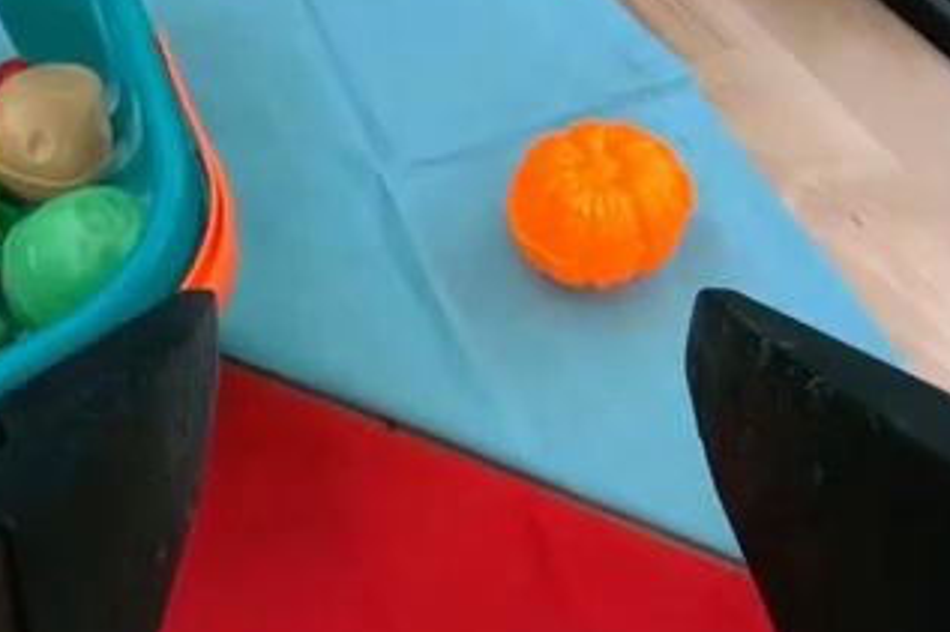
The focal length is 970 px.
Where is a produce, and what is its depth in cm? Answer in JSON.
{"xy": [67, 250], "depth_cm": 26.9}
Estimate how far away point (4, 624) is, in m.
0.057
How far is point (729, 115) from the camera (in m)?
0.337
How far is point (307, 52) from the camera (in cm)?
38.1
